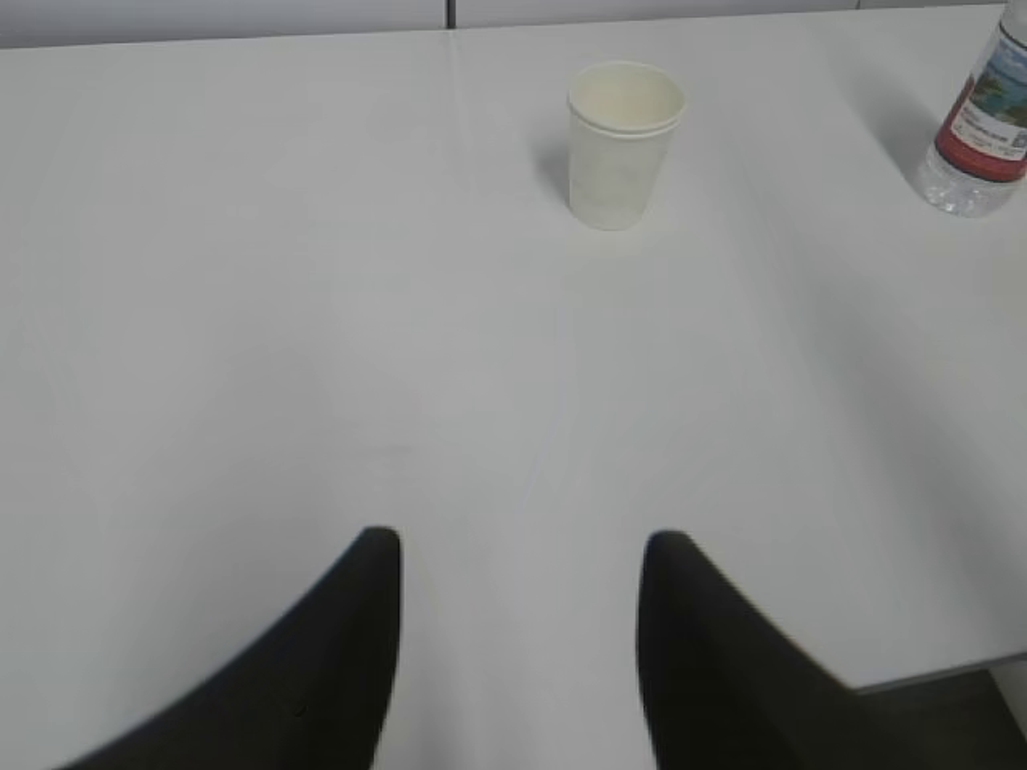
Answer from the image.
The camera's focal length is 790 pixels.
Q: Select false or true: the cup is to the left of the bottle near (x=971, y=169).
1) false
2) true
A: 2
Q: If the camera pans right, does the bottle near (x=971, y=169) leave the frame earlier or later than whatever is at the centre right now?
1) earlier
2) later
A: 2
